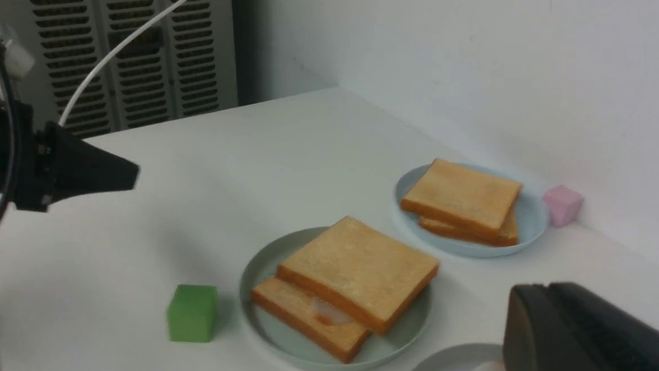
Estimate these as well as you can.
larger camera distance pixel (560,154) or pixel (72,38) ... pixel (72,38)
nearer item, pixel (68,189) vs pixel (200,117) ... pixel (68,189)
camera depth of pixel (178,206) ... 62.9cm
